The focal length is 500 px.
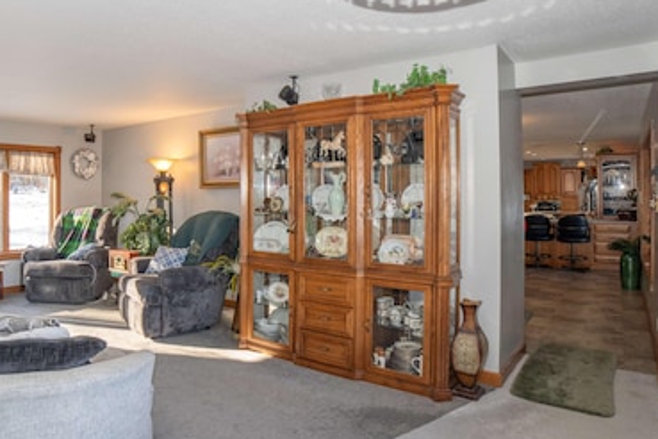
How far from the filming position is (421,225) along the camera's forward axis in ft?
11.6

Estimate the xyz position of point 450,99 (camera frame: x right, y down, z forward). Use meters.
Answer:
(0.76, -0.80, 3.41)

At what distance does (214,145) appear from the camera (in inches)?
231

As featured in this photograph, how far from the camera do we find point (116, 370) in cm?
185

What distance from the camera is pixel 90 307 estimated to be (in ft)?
18.0

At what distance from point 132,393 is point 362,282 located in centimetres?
196

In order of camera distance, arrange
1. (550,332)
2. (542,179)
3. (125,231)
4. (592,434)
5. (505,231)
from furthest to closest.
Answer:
(542,179)
(125,231)
(550,332)
(505,231)
(592,434)

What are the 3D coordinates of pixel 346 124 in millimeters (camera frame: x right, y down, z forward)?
(105, -699, 3674)

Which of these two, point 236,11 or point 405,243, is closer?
point 236,11

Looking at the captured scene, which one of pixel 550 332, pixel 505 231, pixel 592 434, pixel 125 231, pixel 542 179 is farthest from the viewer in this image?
pixel 542 179

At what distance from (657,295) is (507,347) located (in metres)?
1.47

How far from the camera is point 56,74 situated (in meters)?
3.88

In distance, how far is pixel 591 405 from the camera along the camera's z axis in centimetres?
349

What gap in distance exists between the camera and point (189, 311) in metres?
4.67

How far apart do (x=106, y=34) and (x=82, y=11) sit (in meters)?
0.39

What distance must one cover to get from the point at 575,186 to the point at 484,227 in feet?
31.0

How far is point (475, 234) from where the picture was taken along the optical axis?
12.5 ft

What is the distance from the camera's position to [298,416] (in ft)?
9.94

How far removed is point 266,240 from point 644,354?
11.0ft

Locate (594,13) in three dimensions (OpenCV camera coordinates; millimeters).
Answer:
(1461, -1167, 3040)

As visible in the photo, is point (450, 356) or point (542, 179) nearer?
point (450, 356)

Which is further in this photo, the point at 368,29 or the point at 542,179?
the point at 542,179

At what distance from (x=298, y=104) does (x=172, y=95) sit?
1705mm
